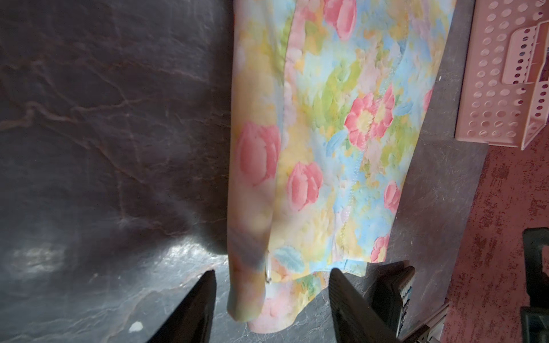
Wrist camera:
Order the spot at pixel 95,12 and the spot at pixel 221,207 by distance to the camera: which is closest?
spot at pixel 95,12
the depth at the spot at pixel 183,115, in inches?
4.1
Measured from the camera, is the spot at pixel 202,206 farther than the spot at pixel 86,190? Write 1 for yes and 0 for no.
1
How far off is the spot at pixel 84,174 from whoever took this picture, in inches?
3.4
